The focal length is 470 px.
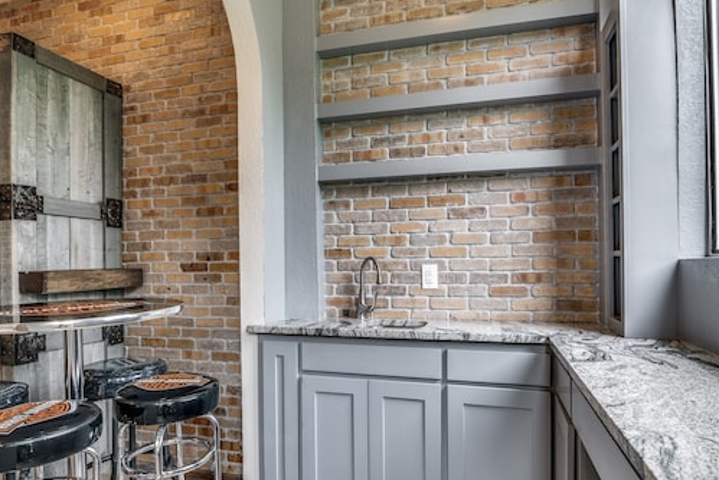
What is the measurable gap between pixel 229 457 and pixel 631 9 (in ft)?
10.1

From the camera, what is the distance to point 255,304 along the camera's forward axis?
8.07 feet

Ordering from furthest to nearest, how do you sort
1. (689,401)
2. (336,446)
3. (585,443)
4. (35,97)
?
1. (35,97)
2. (336,446)
3. (585,443)
4. (689,401)

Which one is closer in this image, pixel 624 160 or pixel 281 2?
pixel 624 160

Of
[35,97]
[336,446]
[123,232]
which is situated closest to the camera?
[336,446]

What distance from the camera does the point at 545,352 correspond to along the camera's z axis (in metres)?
1.91

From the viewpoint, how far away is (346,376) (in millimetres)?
2216

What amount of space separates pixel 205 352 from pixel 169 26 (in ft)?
6.77

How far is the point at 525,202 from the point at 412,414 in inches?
47.9

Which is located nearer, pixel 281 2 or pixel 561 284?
pixel 561 284

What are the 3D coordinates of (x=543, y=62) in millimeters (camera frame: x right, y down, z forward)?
(952, -908, 2421)

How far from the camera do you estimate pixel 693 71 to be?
1.85m

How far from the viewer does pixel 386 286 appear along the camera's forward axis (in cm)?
266

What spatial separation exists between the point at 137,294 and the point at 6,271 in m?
0.72

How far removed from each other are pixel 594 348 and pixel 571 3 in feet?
5.54

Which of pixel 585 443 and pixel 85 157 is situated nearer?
pixel 585 443

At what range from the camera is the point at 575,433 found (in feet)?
5.26

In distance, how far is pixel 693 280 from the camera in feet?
5.58

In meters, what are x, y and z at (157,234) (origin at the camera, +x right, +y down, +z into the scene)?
(-1.29, -0.03, 3.08)

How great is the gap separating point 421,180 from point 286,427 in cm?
148

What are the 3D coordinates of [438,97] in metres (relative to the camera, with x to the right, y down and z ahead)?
(0.42, -0.75, 2.50)

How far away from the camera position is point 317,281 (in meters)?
2.69

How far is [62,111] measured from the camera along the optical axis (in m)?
2.85
